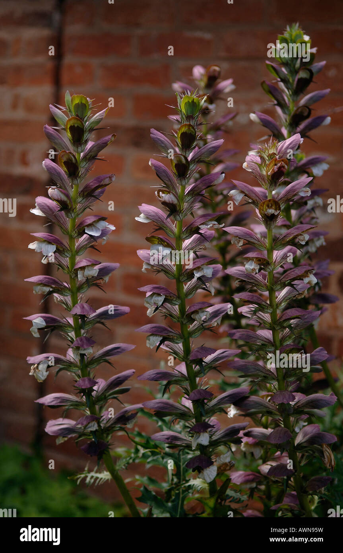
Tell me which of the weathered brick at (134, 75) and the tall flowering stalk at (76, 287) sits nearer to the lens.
The tall flowering stalk is closer.

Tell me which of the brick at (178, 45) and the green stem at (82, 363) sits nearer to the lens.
The green stem is closer.

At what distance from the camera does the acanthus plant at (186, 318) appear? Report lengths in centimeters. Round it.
Estimated at 112cm.

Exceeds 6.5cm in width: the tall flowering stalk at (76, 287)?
yes

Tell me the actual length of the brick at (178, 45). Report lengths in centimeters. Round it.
It's about 21cm long.

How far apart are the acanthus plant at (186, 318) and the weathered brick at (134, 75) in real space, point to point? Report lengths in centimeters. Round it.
Roughly 133cm in a straight line.

